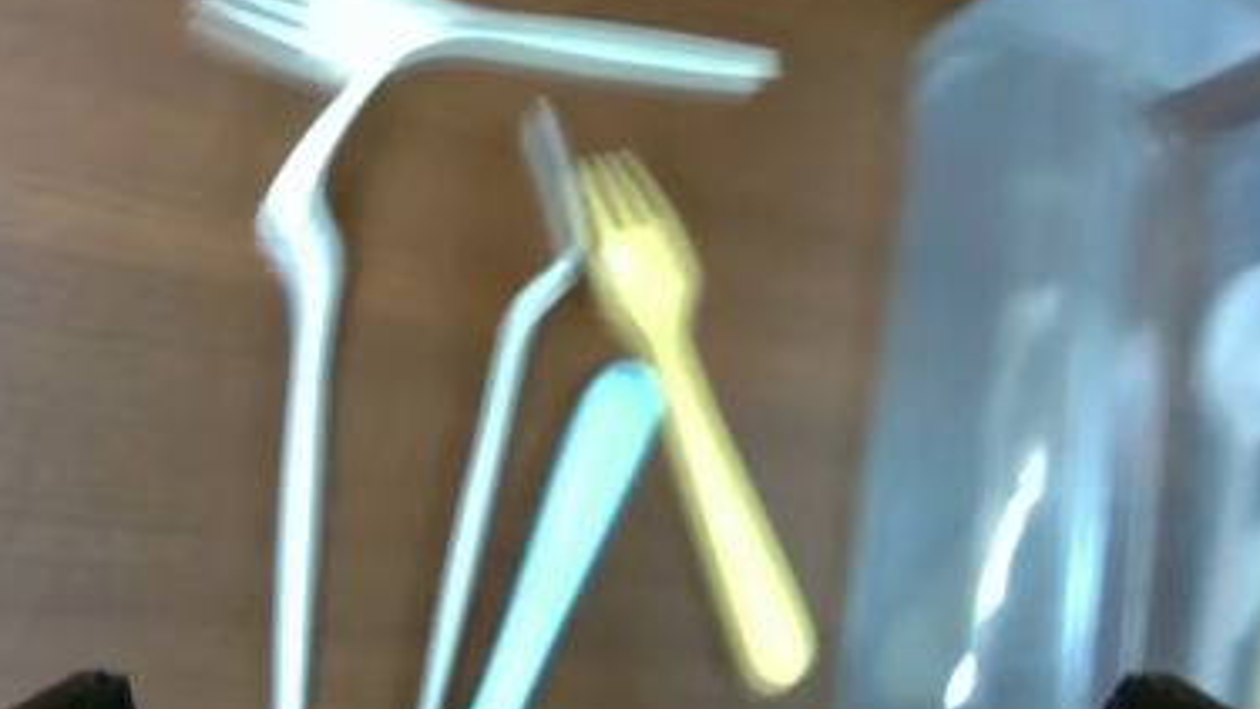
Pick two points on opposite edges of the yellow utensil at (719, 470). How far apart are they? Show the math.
Actual size ~ 16.1 cm
Endpoints: (600, 156), (799, 681)
Apparent size = sqrt((799 - 600)**2 + (681 - 156)**2) = 561 px
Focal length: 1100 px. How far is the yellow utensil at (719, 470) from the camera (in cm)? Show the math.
Distance = focal length * actual size / apparent size = 1100 * 16.1 / 561 = 31.6 cm
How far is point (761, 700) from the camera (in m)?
0.311
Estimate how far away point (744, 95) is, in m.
0.334
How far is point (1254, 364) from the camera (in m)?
0.398
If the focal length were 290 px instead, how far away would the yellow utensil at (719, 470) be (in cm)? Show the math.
Distance = focal length * actual size / apparent size = 290 * 16.1 / 561 = 8.3 cm
